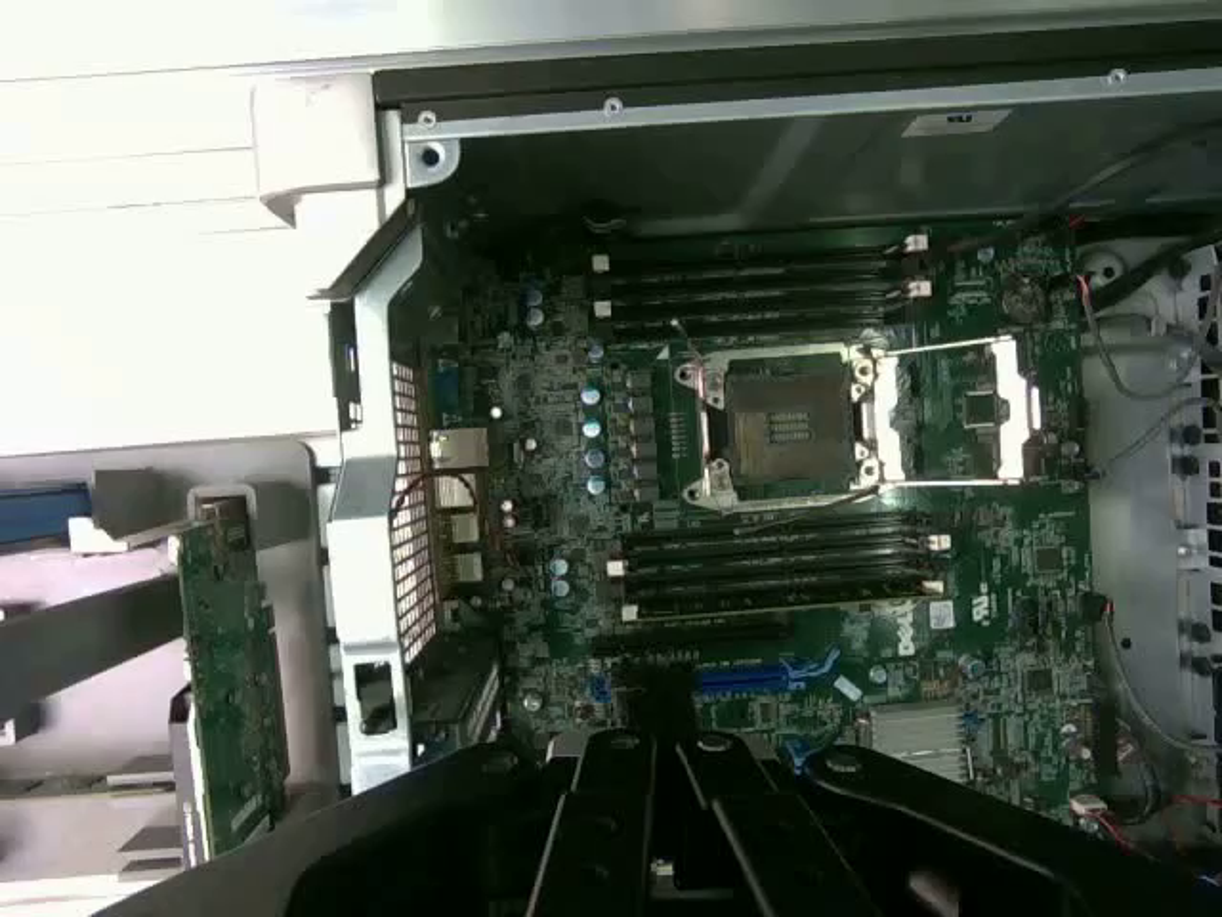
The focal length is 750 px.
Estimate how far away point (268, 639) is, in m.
0.344
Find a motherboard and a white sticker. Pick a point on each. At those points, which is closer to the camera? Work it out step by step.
Motherboard: at (778, 472), depth ≈ 35.2 cm
White sticker: at (974, 123), depth ≈ 24.2 cm
Comparison: 24.2 < 35.2
Answer: white sticker
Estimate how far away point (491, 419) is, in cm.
35.0
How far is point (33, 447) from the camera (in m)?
0.369
